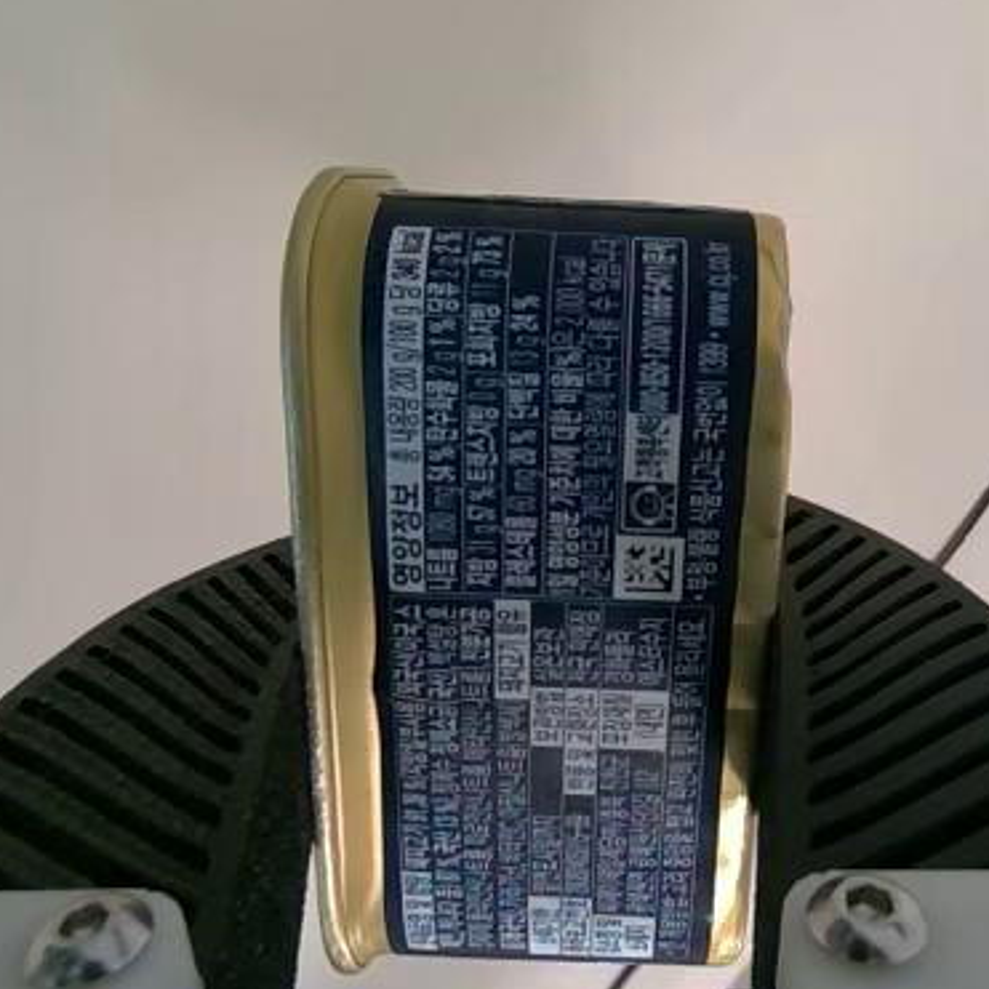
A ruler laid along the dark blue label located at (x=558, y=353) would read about 8.0 cm.
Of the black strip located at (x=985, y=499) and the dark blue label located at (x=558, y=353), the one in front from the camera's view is the dark blue label.
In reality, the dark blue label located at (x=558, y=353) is 3.6 cm wide.
